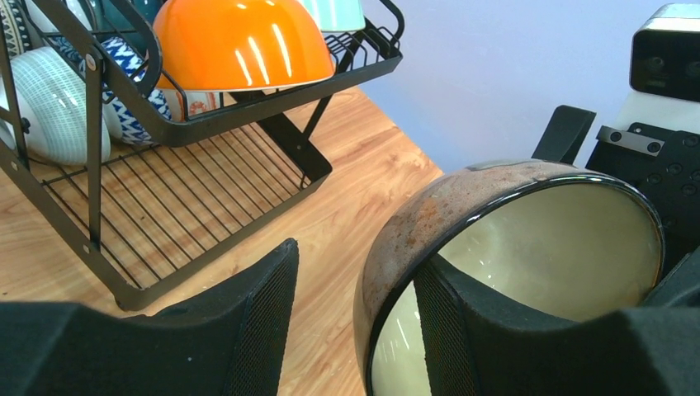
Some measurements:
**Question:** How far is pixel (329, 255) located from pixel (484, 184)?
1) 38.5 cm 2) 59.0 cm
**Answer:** 1) 38.5 cm

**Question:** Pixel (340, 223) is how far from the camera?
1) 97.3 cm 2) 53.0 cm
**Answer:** 2) 53.0 cm

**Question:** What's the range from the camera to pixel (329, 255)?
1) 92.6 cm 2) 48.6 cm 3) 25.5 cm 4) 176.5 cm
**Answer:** 2) 48.6 cm

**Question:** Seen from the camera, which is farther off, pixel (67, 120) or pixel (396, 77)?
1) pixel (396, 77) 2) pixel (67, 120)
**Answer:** 1) pixel (396, 77)

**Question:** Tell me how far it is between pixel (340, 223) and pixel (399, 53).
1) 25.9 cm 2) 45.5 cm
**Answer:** 1) 25.9 cm

